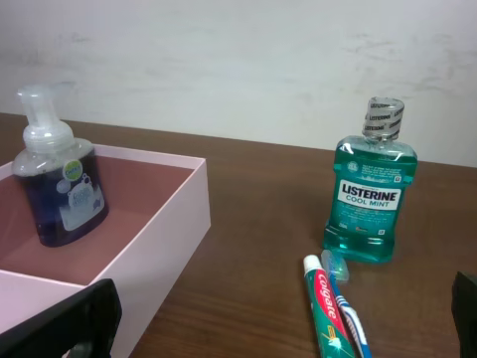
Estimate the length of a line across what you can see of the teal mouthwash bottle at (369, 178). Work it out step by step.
Actual span ≈ 7.0 cm
Endpoints: (336, 174), (410, 184)
Span in the image = √((410 - 336)² + (184 - 174)²) = 75 px
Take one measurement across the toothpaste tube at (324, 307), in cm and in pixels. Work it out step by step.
Actual span ≈ 2.2 cm
Endpoints: (312, 312), (336, 304)
Span in the image = √((336 - 312)² + (312 - 304)²) = 25 px
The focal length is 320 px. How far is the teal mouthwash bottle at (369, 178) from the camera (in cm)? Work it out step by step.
Depth = focal length × actual span / span in the image = 320 × 7.0 / 75 = 29.9 cm
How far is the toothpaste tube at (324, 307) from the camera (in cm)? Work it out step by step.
Depth = focal length × actual span / span in the image = 320 × 2.2 / 25 = 28.2 cm
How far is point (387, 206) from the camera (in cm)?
31.9
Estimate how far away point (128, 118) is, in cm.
69.0
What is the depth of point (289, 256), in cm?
36.5
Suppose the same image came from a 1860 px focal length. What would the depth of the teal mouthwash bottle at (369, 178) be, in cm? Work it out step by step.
Depth = focal length × actual span / span in the image = 1860 × 7.0 / 75 = 173.6 cm
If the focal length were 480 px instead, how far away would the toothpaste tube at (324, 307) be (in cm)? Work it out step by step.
Depth = focal length × actual span / span in the image = 480 × 2.2 / 25 = 42.2 cm
